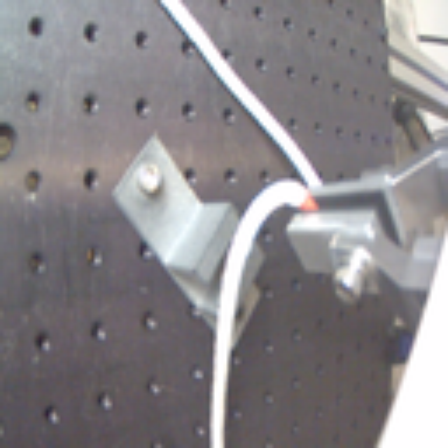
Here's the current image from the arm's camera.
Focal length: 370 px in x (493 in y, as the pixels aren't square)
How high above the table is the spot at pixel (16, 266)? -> 0 centimetres
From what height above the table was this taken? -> 15 centimetres
